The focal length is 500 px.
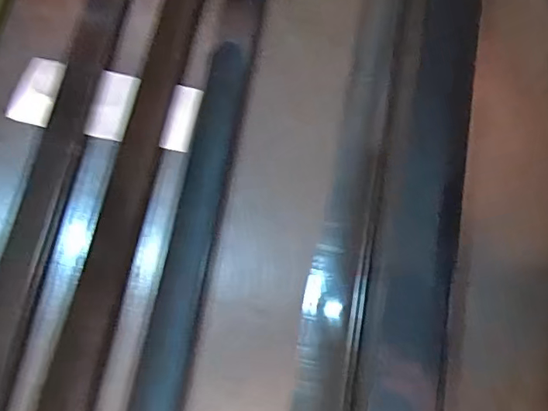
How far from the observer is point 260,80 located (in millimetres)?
487

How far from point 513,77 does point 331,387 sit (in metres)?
0.339

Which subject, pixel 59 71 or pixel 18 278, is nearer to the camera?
pixel 18 278

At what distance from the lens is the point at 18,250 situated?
1.400 ft

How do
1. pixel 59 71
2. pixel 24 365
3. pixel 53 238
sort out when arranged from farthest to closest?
pixel 59 71 > pixel 53 238 > pixel 24 365

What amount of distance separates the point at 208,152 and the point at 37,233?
0.540 ft

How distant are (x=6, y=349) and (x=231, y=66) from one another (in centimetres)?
31.7

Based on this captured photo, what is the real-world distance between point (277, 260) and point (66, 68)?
27.1cm

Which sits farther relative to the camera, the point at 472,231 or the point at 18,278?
the point at 472,231

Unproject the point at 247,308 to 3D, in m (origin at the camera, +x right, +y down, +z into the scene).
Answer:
(-0.023, 0.088, 0.433)

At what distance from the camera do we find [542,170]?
0.476m

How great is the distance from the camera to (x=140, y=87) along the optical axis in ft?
1.539

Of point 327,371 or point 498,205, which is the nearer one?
point 327,371

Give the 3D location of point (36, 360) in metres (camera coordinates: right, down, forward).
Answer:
(-0.182, 0.119, 0.381)

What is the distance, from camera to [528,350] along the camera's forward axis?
452mm

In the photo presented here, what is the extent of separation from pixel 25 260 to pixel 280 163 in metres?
0.240

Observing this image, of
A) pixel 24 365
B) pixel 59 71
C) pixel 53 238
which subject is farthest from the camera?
pixel 59 71

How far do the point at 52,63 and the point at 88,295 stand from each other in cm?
23.1

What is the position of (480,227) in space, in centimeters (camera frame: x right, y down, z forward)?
(19.6, 2.1, 48.6)

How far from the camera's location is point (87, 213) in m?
0.418

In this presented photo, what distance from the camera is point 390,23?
494 mm

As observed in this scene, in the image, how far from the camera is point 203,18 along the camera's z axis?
1.621 feet

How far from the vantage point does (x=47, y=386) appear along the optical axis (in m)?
0.369
